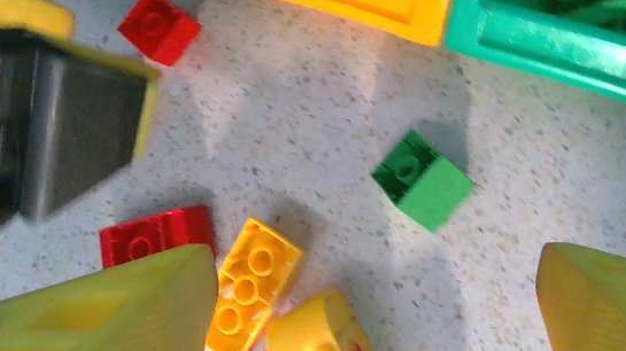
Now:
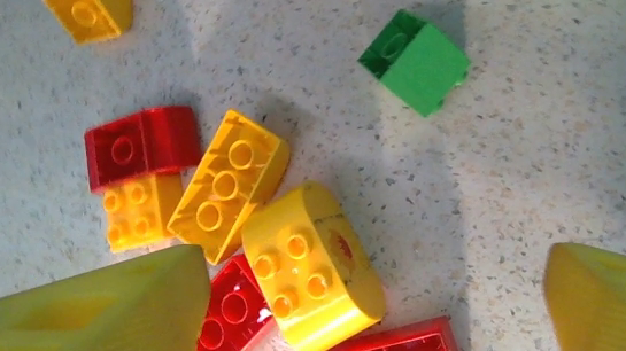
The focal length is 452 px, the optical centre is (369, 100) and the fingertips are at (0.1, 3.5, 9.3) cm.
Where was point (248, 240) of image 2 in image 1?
out of view
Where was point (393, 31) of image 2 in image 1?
[405, 151]
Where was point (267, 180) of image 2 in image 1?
[285, 287]
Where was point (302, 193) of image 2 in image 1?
[323, 306]
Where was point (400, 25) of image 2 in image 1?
[412, 147]
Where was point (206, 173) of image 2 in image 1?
[225, 277]
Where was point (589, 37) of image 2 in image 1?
[576, 163]
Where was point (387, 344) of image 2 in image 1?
out of view
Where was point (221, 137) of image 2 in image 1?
[240, 243]
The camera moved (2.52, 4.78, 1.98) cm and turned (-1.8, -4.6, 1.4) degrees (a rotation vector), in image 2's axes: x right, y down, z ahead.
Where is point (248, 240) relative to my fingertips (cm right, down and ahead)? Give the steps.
In image 1: out of view, so can't triangulate
Depth by eye ≈ 17.9 cm
Right of the camera = (x - centre x) × depth / focal length = (248 - 369) × 17.9 / 452 = -4.8 cm
Down from the camera = (y - centre y) × depth / focal length = (240 - 100) × 17.9 / 452 = 5.5 cm
From the fingertips = (right, down, depth) - fingertips = (-4.8, 5.5, 17.9) - (0.1, 3.5, 9.3) = (-4.9, 2.0, 8.6) cm
Between the fingers? no
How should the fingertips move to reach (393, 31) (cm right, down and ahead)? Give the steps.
In image 1: (405, 151)
Lens distortion: small
With the camera's turn undone = (405, 151) rotated by (1.8, 4.6, -1.4) degrees = (443, 136)
Parallax in y = 136 - 31 = 105 px
Pixels from centre = 136 - 100 = 36 px
Depth = (focal length × move down - pixels from centre × move ahead) / parallax = (452 × 4.78 - 36 × 1.98) / 105 = (2160.56 - 71.28) / 105 = 2089.28 / 105 = 19.9 cm
Right of the camera = (x - centre x) × depth / focal length = (393 - 369) × 19.9 / 452 = 1.1 cm
Down from the camera = (y - centre y) × depth / focal length = (31 - 100) × 19.9 / 452 = -3.0 cm
From the fingertips = (right, down, depth) - fingertips = (1.1, -3.0, 19.9) - (0.1, 3.5, 9.3) = (1.0, -6.5, 10.6) cm
Between the fingers? no
